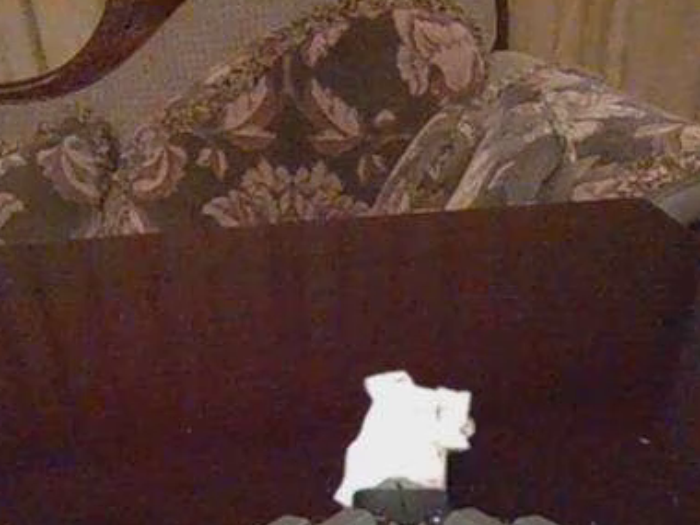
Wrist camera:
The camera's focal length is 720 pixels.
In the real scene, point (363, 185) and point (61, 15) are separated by 115cm, point to point.
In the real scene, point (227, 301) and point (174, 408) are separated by 9cm, point to point.
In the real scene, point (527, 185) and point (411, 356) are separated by 55cm, point to point.
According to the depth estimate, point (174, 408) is 30cm from the camera.
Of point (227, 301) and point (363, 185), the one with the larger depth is point (363, 185).
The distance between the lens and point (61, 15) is 202cm.
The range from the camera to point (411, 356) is 33cm.
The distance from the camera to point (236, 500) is 25cm.
